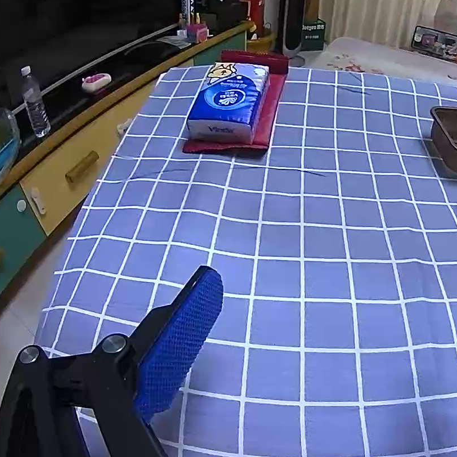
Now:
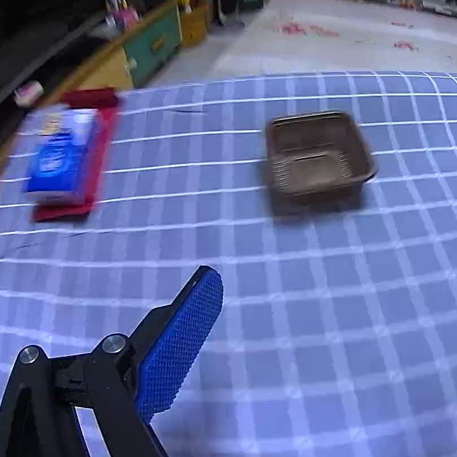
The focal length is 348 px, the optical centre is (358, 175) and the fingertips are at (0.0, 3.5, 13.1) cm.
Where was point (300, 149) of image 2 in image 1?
[453, 136]
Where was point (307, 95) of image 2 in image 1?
[450, 98]
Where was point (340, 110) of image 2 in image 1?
out of view
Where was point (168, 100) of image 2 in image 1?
[328, 79]
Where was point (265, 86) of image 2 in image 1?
[414, 85]
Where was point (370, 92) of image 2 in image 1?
out of view
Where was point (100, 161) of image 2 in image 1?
[271, 113]
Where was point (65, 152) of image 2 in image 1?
[240, 93]
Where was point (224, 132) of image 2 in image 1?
[387, 112]
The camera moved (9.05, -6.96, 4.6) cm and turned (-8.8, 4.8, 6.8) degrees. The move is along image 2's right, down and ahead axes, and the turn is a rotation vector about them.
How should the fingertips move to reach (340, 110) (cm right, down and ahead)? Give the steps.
Same point in image 1: out of view, so can't triangulate
Depth by eye ≈ 24.3 cm
Right of the camera = (x - centre x) · depth / focal length = (340 - 358) · 24.3 / 348 = -1.3 cm
Down from the camera = (y - centre y) · depth / focal length = (110 - 175) · 24.3 / 348 = -4.5 cm
From the fingertips = (right, down, depth) - fingertips = (-1.3, -4.5, 24.3) - (0.0, 3.5, 13.1) = (-1.3, -8.0, 11.2) cm
If I closed now, would that point be between the fingertips? no
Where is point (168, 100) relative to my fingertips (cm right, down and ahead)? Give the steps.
Same point in image 1: (328, 79)
Lens distortion: too large to triangulate
Depth by eye ≈ 24.7 cm
Right of the camera ≈ -15.4 cm
Down from the camera ≈ -6.1 cm
From the fingertips = (right, down, depth) - fingertips = (-15.4, -6.1, 24.7) - (0.0, 3.5, 13.1) = (-15.4, -9.6, 11.6) cm
If I closed now, would that point be between the fingertips? no
